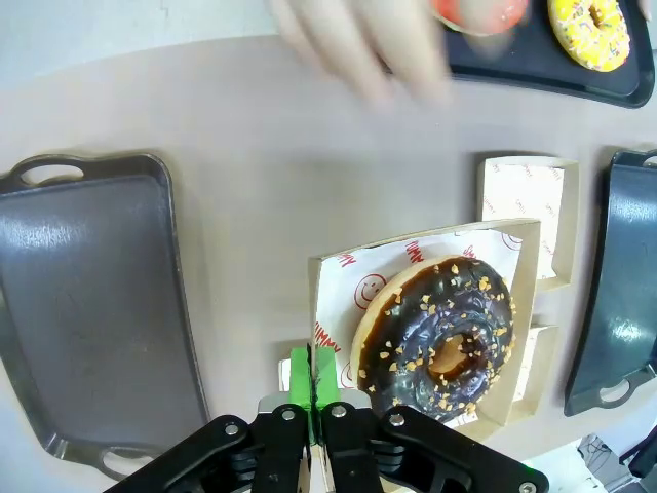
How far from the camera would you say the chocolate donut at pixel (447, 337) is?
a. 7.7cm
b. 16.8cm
b. 16.8cm
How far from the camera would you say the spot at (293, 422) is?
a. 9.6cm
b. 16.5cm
a. 9.6cm
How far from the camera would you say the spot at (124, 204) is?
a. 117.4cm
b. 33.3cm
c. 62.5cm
b. 33.3cm
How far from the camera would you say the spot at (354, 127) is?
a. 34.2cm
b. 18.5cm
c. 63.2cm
a. 34.2cm
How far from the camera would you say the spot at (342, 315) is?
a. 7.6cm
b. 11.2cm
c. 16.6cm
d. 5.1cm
c. 16.6cm
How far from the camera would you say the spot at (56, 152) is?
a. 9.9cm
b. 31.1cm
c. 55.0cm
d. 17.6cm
b. 31.1cm
